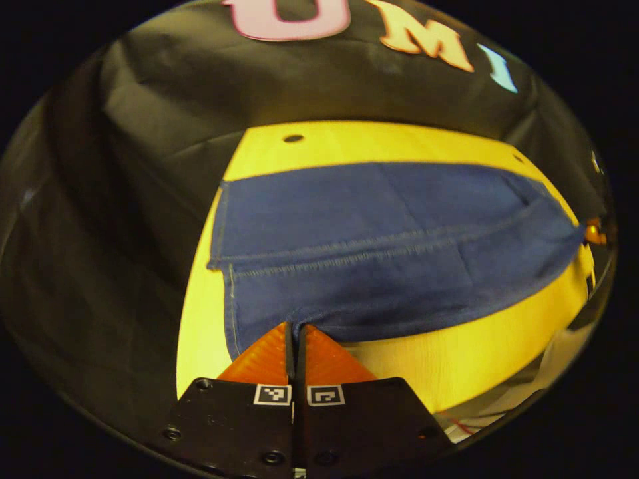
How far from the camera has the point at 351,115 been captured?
1.589ft

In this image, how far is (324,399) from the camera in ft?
0.19

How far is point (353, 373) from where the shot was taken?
0.08 m

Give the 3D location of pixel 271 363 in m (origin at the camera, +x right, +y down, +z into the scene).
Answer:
(-0.022, 0.070, 0.087)

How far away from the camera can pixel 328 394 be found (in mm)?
60

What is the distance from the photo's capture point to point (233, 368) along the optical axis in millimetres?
78

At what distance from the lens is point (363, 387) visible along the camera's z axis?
0.209 feet

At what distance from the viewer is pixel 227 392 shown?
55 millimetres

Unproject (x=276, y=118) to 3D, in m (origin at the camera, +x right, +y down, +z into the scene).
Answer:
(-0.105, -0.371, 0.476)

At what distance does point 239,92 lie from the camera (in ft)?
1.26

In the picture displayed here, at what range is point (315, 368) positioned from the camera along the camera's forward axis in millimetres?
85

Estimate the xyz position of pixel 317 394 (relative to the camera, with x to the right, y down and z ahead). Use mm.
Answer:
(1, 66, 60)
